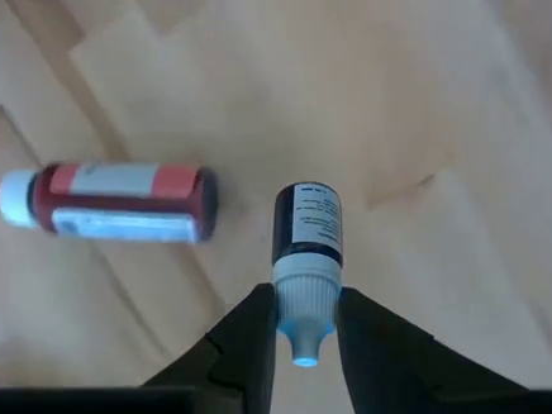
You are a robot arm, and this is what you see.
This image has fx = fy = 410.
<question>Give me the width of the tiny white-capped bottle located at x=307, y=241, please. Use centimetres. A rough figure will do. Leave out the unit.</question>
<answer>2</answer>
